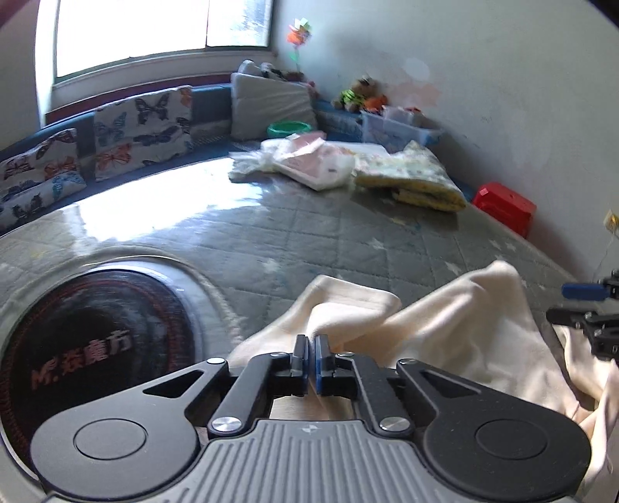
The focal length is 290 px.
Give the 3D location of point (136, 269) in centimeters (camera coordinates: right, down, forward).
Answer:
(-18.2, -0.2, 26.2)

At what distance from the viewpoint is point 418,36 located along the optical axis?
120.2 centimetres

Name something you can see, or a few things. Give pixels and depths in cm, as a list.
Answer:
- round inset burner [96, 341]: 19.3 cm
- cream cloth [457, 332]: 21.5 cm

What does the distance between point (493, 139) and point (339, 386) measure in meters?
1.614

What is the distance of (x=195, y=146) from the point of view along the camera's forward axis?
1.547m

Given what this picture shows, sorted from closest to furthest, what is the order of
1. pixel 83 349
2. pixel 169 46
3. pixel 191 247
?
pixel 83 349 < pixel 191 247 < pixel 169 46

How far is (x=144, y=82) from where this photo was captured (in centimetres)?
163.5

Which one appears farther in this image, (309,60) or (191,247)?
(309,60)

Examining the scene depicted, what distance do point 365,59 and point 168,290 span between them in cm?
204.2

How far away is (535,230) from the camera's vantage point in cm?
116.4

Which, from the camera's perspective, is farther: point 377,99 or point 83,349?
point 377,99

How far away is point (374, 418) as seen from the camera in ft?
0.201

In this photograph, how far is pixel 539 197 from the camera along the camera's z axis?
1.089 m

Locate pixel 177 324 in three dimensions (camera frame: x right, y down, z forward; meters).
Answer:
(-0.112, 0.044, 0.220)

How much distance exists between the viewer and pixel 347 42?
1.590 m

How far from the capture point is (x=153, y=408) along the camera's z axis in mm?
60

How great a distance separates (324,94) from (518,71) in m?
1.495

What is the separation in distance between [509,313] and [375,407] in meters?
0.257
